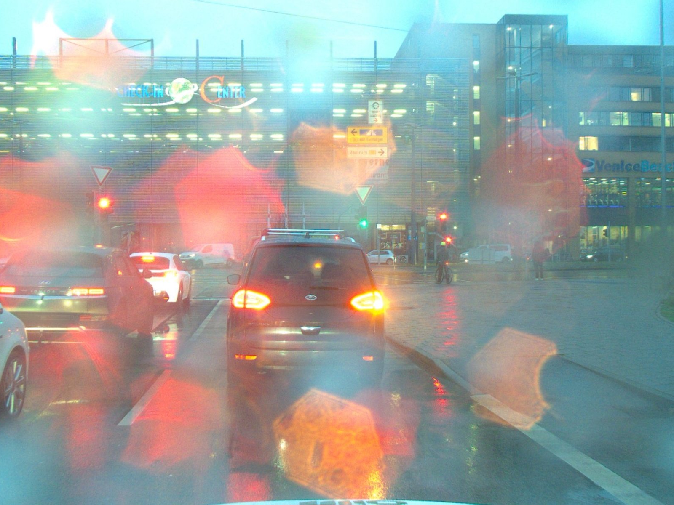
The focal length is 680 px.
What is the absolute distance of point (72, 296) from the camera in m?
9.28

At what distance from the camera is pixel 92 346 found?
924cm

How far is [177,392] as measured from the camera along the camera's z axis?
6928 mm

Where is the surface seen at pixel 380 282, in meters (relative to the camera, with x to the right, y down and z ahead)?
(0.46, 0.31, 7.25)

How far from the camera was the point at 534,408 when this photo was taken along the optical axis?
23.1 ft

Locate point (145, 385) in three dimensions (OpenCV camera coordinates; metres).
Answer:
(-2.22, 1.47, 7.81)

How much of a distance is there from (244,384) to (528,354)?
4.78 m

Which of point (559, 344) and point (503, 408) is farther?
point (559, 344)

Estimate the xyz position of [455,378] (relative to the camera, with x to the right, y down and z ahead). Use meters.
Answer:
(1.50, 1.53, 8.70)

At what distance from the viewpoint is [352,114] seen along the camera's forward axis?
26.7 meters

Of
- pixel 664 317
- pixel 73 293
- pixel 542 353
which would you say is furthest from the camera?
pixel 664 317

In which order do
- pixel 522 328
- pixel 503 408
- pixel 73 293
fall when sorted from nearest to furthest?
pixel 503 408
pixel 73 293
pixel 522 328

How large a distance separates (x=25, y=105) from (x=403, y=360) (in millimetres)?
82226

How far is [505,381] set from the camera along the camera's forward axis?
8348 millimetres

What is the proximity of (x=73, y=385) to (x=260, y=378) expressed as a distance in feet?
11.7

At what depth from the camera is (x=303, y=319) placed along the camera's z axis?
7104 mm

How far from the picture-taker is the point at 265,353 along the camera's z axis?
7131 mm

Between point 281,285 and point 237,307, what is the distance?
510mm

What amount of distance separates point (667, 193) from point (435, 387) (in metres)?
19.0

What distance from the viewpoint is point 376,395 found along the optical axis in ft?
23.4

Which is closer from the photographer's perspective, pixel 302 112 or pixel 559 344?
pixel 559 344

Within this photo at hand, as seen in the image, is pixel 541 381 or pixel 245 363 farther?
pixel 541 381

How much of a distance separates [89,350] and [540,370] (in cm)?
608
